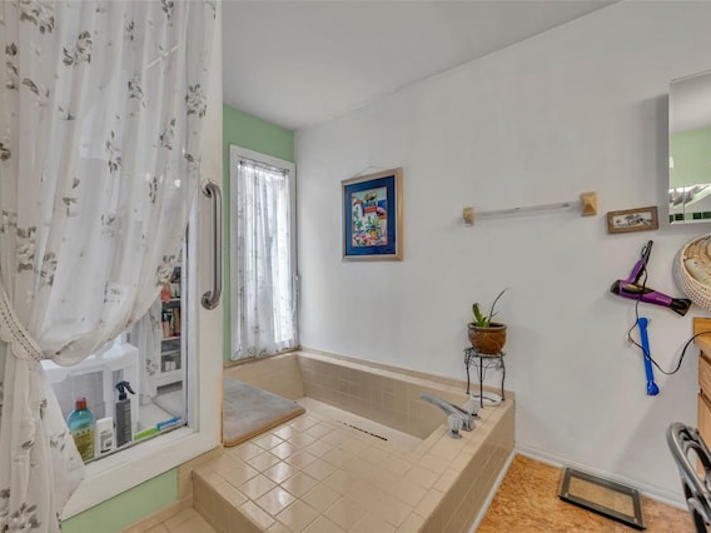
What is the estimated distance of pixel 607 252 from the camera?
1.51m

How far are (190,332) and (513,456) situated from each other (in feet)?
5.46

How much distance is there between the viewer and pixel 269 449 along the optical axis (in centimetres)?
129

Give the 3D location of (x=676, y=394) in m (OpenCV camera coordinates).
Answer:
(1.29, 0.52, 1.38)

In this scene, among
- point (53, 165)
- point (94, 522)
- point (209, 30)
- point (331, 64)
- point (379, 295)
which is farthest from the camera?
point (379, 295)

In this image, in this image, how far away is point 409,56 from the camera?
1.84 m

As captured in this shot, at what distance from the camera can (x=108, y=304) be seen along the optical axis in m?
0.84

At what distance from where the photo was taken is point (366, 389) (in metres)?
2.19

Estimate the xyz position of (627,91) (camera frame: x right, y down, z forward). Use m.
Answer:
(1.17, -0.75, 1.47)

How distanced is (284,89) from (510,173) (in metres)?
1.49

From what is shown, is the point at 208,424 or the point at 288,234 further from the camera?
the point at 288,234

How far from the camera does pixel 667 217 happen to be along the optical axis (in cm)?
138

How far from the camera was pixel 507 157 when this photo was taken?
1.77 metres

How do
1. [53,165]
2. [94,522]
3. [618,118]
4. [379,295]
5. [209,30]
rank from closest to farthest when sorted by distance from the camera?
[53,165] → [94,522] → [209,30] → [618,118] → [379,295]

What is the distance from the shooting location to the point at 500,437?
156 centimetres

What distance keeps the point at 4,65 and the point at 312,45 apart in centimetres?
138

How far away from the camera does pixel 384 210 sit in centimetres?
225

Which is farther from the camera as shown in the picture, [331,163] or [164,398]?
[331,163]

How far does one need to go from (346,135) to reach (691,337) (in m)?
2.18

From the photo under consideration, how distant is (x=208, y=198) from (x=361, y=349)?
159 centimetres

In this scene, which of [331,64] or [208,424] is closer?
[208,424]

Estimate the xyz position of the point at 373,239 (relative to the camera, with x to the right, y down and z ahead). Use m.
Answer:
(0.12, -0.19, 2.31)

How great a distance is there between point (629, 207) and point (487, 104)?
0.86m
